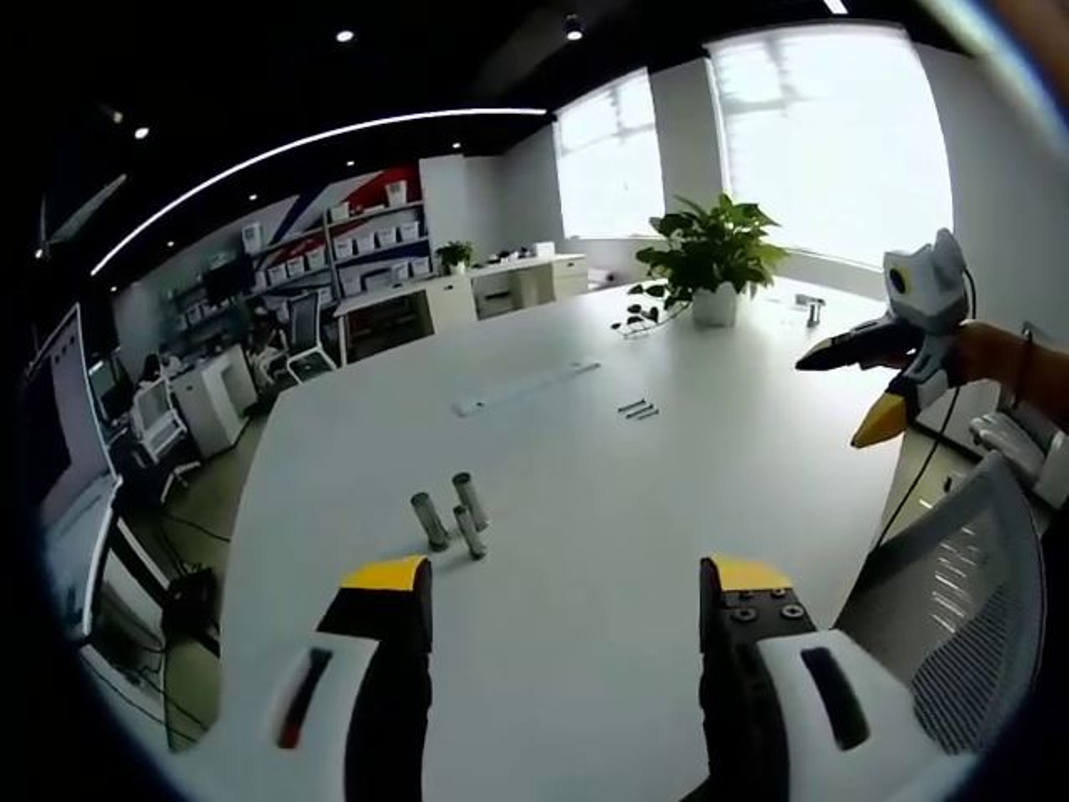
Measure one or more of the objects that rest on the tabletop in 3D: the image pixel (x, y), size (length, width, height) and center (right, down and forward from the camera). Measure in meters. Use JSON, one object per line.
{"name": "metal cylinder", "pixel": [421, 503], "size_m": [0.023, 0.013, 0.064], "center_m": [-0.103, 0.122, 0.325]}

